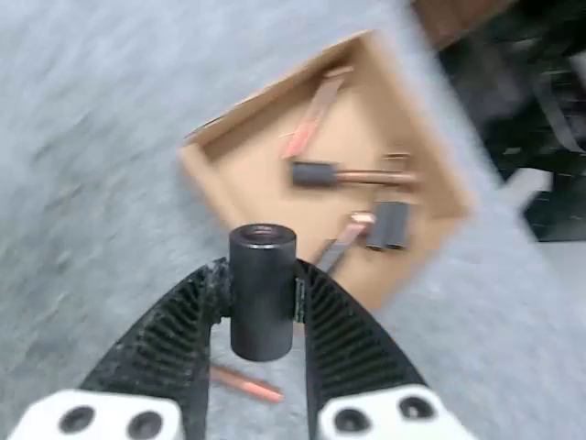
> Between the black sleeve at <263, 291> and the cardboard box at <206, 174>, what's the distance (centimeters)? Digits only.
14.2
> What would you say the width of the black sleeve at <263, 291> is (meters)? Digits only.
0.020
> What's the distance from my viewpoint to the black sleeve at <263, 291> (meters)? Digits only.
0.122
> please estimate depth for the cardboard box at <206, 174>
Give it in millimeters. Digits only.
250
